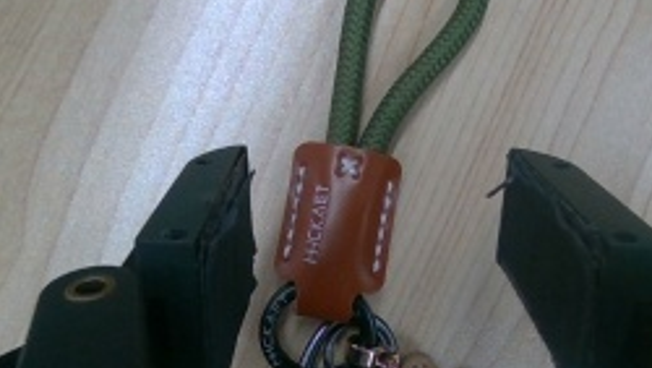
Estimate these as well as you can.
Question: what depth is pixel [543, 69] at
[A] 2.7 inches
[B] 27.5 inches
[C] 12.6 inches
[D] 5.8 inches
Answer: D

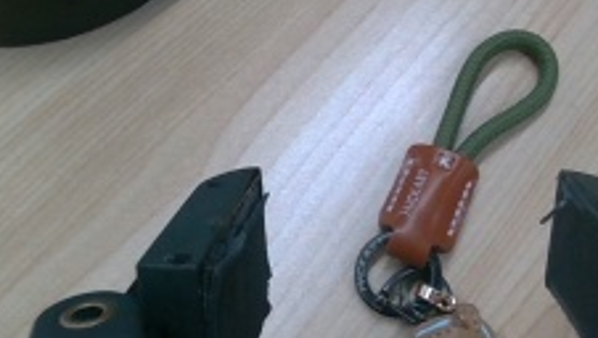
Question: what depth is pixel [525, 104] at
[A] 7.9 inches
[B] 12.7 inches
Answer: A

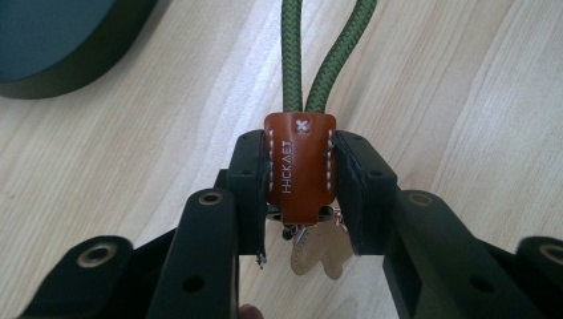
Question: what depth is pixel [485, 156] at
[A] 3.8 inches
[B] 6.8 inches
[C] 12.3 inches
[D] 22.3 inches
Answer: B

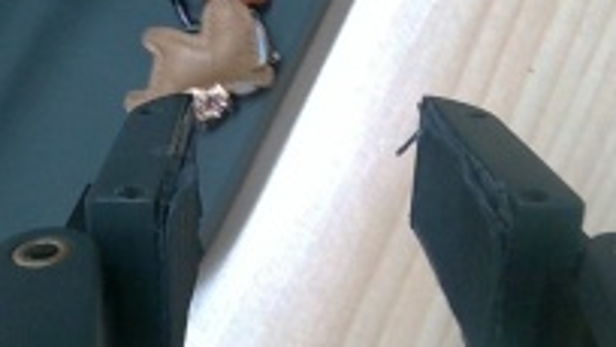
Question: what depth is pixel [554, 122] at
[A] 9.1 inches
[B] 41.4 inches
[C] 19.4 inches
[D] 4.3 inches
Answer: A

